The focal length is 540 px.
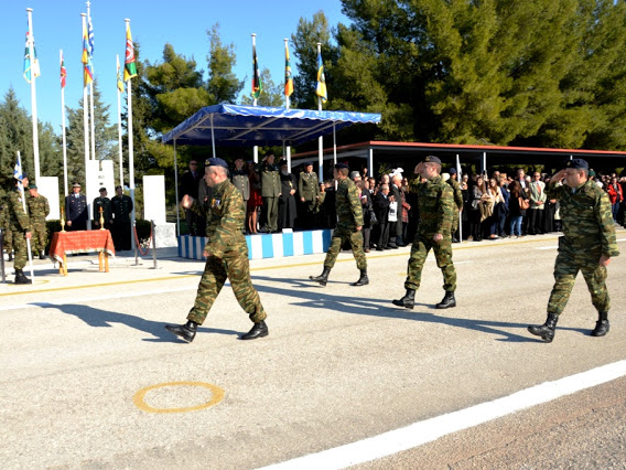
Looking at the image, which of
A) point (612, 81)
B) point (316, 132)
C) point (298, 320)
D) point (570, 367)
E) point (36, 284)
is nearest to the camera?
point (570, 367)

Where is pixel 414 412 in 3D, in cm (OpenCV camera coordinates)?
(74, 129, 395)

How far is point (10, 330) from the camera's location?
6517 mm

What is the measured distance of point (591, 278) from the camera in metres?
5.79

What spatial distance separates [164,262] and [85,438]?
9972 millimetres

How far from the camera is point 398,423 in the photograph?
377cm

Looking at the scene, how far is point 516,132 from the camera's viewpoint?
32285mm

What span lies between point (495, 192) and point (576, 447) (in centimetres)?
1434

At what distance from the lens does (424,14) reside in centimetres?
3051

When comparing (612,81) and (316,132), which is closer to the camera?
(316,132)

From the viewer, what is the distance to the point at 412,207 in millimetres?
16540

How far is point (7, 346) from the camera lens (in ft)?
19.0

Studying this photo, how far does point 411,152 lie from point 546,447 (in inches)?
714

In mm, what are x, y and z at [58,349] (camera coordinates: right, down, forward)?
(-2695, 1210, 5668)

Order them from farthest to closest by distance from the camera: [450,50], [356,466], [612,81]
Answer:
1. [612,81]
2. [450,50]
3. [356,466]

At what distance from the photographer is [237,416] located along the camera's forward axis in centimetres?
390

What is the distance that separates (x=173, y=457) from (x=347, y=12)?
3441cm

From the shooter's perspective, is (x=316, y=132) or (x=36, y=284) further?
(x=316, y=132)

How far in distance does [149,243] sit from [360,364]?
14.5 metres

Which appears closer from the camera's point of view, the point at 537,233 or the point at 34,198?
the point at 34,198

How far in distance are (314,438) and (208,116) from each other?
1060 centimetres

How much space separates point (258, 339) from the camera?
234 inches

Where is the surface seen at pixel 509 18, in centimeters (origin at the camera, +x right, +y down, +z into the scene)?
(1140, -1257, 3171)
